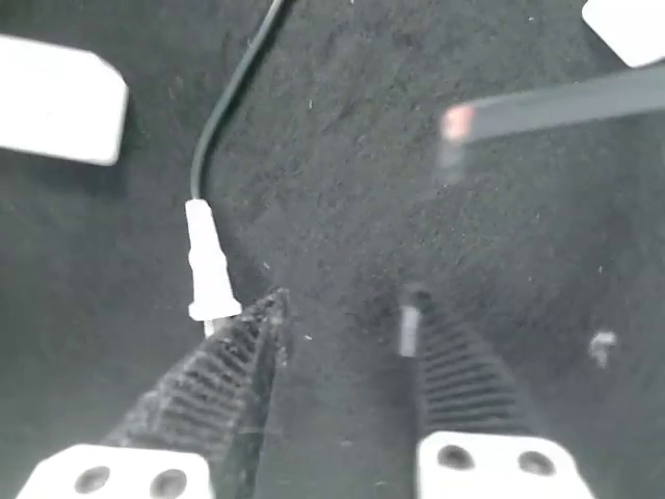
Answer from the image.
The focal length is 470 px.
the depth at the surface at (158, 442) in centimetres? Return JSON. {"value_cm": 8.1}
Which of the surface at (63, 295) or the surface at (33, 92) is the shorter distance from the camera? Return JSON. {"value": "surface at (33, 92)"}
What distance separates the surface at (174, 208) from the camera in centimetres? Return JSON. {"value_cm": 15.9}
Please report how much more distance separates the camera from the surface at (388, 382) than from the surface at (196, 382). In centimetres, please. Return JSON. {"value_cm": 7.7}
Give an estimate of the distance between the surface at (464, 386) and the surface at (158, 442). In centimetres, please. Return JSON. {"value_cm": 5.8}
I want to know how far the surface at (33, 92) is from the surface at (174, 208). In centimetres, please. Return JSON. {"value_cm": 5.1}
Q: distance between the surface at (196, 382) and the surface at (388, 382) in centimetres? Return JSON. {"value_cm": 9.3}
